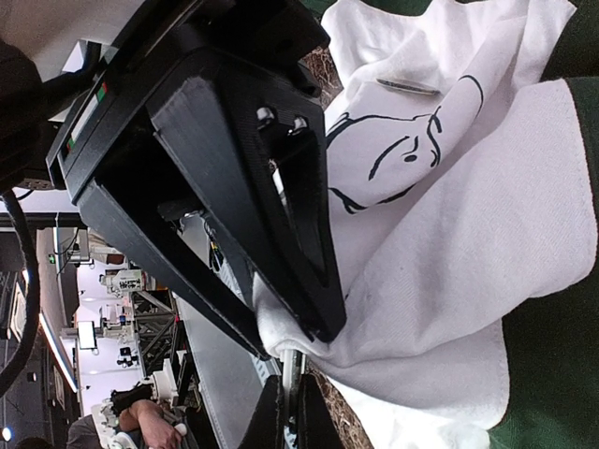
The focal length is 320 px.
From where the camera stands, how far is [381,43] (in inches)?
8.81

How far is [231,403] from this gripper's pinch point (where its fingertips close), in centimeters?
57.6

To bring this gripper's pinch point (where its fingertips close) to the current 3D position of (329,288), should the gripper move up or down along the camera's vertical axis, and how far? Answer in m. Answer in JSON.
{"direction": "up", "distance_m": 0.033}

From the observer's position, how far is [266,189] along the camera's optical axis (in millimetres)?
71

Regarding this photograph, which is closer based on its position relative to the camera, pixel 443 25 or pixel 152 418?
pixel 443 25

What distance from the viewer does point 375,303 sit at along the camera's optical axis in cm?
9.2

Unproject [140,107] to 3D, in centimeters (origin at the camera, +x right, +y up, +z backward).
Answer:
(-3.5, 2.7, -6.6)

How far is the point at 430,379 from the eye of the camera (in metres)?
0.084

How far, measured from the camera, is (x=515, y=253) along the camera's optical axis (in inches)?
3.07

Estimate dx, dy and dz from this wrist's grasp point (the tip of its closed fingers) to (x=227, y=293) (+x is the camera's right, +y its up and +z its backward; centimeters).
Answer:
(-2.0, 3.1, -0.3)

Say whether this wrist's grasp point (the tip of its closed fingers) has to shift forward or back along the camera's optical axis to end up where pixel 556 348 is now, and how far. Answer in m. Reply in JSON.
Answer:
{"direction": "forward", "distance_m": 0.030}

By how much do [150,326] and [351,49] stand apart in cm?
375.5

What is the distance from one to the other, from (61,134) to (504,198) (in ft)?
0.475

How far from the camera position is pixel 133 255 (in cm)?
8.8

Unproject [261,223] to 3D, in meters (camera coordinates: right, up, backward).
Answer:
(-0.007, 0.000, -0.072)

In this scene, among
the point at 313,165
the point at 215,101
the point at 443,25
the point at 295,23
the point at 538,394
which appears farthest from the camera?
the point at 443,25

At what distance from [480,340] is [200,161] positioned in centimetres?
9.8

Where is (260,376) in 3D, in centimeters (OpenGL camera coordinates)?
(-4.6, -23.0, -44.9)

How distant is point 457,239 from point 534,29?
0.442 feet

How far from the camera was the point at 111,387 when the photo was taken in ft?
9.213

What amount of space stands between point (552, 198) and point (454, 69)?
149 millimetres

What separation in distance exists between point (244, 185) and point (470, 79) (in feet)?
0.479

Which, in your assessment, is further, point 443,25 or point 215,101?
point 443,25

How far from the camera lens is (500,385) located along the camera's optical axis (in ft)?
0.267

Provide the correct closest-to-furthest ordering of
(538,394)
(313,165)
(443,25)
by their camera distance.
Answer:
(313,165)
(538,394)
(443,25)

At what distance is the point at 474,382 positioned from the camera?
0.083 m

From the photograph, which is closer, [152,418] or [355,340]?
[355,340]
